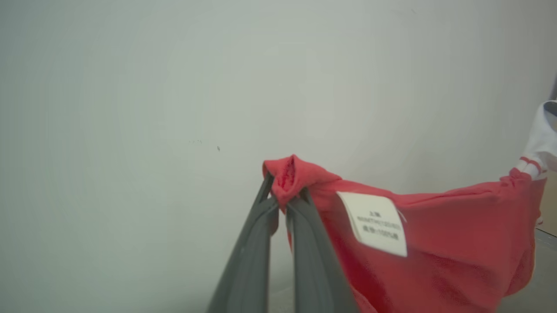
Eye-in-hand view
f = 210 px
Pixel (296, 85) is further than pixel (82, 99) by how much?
About 12.6 cm.
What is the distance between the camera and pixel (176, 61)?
About 32.7 cm.
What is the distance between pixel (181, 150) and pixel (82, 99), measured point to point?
About 15.2 cm.
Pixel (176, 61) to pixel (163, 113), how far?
About 8.5 cm.
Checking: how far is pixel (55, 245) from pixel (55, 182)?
About 10.8 cm.
